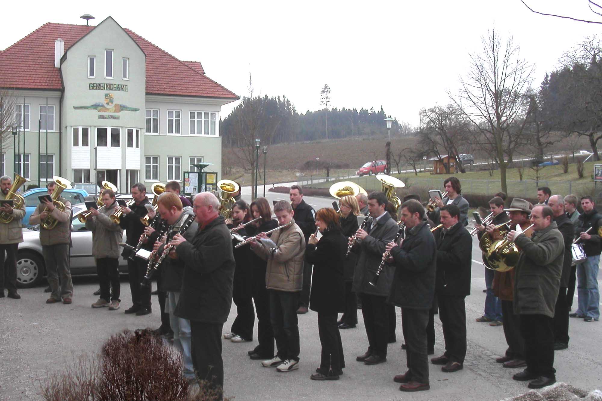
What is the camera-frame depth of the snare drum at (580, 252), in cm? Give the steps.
Edges: (576, 243), (576, 264)
Actual size across the line of sight ≈ 26.1 cm
Size in pixels = 264 - 243 = 21 px
Focal length ≈ 600 px
Distance = focal length × actual size / size in pixels = 600 × 26.1 / 21 = 745.7 cm
